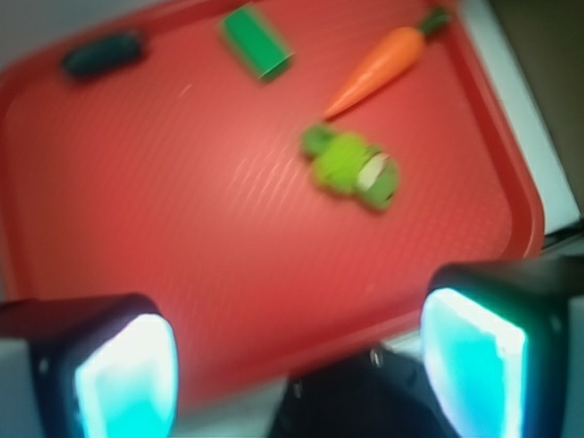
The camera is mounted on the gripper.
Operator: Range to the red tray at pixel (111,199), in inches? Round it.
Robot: 11 in
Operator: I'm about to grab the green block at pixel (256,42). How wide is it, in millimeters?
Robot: 34 mm
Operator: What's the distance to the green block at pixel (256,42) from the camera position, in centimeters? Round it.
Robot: 27 cm
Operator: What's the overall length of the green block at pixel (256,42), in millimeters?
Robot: 66 mm
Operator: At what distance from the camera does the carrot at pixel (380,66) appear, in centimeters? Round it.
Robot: 26 cm
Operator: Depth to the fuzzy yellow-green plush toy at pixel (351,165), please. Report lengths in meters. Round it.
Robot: 0.24 m
